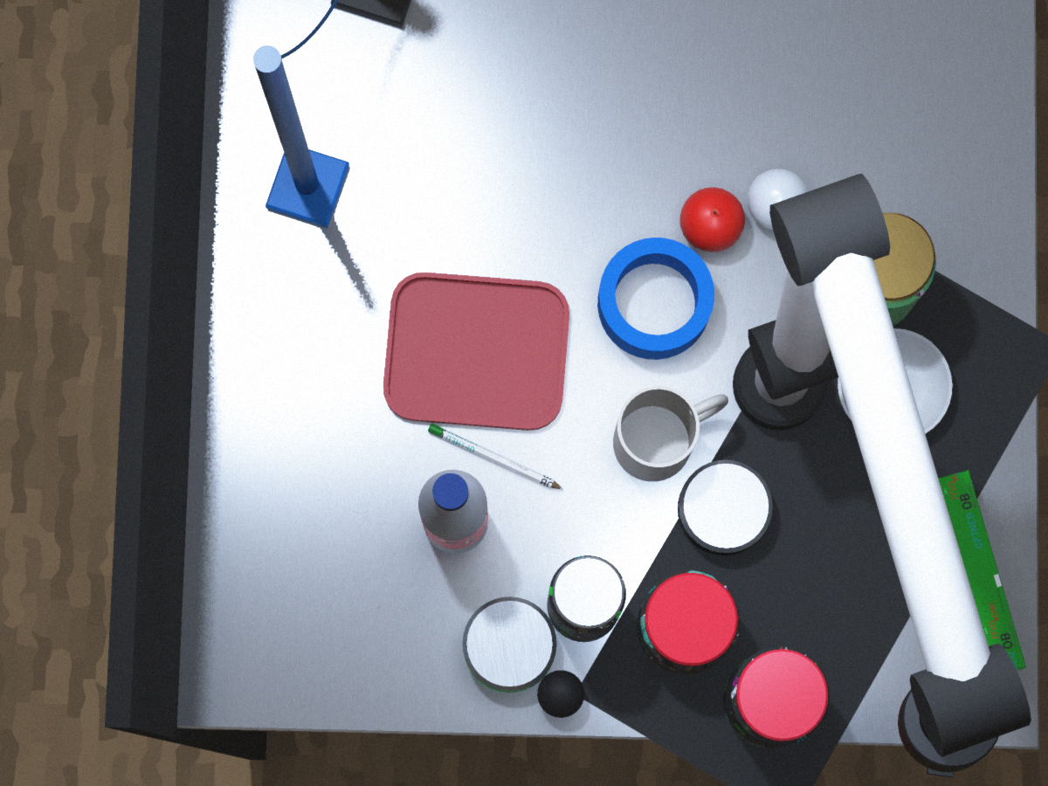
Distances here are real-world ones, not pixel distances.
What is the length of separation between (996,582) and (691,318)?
36.3 cm

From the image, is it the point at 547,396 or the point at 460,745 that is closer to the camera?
the point at 547,396

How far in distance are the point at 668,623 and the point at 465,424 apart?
0.28 metres

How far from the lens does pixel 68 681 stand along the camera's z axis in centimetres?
336.9

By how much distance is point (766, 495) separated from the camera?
2.46 metres

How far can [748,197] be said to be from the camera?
250.2cm

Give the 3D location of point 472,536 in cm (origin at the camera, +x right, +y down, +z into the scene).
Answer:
(-4.5, 12.7, 238.7)

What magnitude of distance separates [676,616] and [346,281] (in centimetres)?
44.7

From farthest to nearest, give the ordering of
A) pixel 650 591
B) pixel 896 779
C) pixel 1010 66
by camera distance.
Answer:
1. pixel 896 779
2. pixel 1010 66
3. pixel 650 591

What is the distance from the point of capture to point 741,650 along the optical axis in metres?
2.47

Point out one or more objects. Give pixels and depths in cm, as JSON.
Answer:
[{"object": "tray", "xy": [476, 351], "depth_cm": 251.0}]

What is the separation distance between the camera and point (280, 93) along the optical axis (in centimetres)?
217.1

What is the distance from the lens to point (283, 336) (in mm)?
2514

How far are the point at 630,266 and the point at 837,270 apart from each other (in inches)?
21.10

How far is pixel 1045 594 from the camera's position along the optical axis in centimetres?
339.2

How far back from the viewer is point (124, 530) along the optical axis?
217.9 cm

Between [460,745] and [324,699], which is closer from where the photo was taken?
[324,699]

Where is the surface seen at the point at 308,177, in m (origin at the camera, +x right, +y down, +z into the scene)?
(-0.196, -0.196, 2.461)
